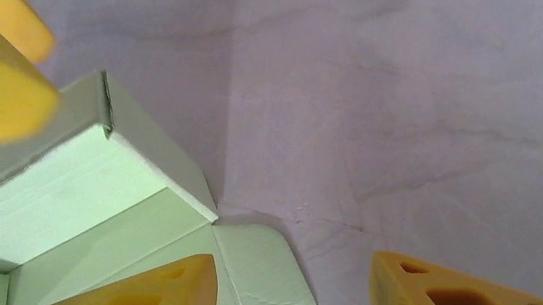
Prompt: The paper box located at column 105, row 202 would vanish from the frame earliest under a pan in which direction, left or right?
Response: right

Prompt: Suppose two grippers wait at opposite side edges of the image. Which one, left or right, has the shorter reach to the paper box located at column 105, row 202?
Response: left

